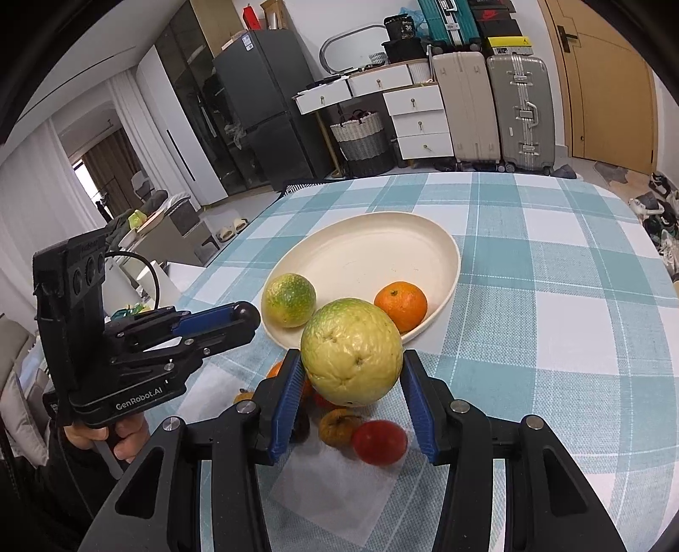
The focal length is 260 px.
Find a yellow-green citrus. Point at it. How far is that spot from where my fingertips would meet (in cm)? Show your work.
Where the fingertips would meet: at (352, 364), depth ≈ 12.9 cm
Yellow-green citrus: at (289, 300), depth ≈ 23.1 cm
Forward = object depth - fingertip depth = 23.1 - 12.9 = 10.2 cm
Right of the fingertips ≈ -5.7 cm
Down from the fingertips ≈ -2.9 cm
Straight-line distance = sqrt(forward^2 + right^2 + down^2) = sqrt(10.2^2 + (-5.7)^2 + (-2.9)^2) = 12.0 cm
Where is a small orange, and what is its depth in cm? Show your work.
Position in the image: (401, 306)
Opposite edges: (387, 285), (420, 323)
Apparent size = sqrt((420 - 387)^2 + (323 - 285)^2) = 50 px
Actual size ≈ 4.2 cm
Depth = focal length * actual size / apparent size = 260 * 4.2 / 50 = 21.8 cm
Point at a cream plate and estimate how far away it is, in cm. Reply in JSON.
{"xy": [369, 251], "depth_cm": 32.0}
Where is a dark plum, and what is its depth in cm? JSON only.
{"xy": [248, 316], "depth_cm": 17.9}
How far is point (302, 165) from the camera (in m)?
2.010
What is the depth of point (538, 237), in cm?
25.1
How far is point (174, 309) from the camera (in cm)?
18.7
